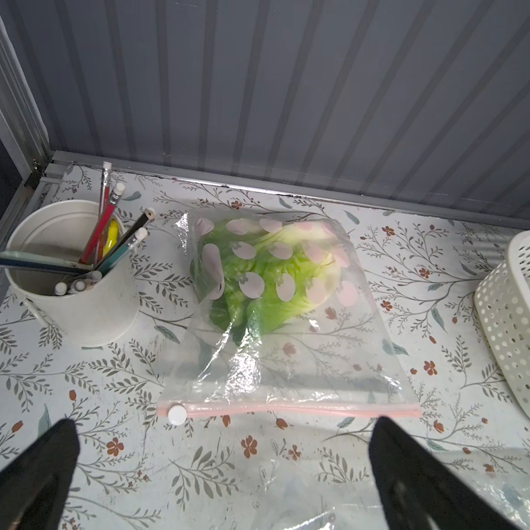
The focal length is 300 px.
### Tell me the gap between the fingertips and the bagged cabbage located at (318, 370). I need it in inches. Format: JSON
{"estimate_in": 10.7}

### How far is it, along the gripper's heading, from the fingertips to the pencil cup, in inches? Format: JSON
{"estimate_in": 6.0}

### Tell me which way, left or right, the TCP should go for the pencil cup. Format: JSON
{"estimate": "left"}

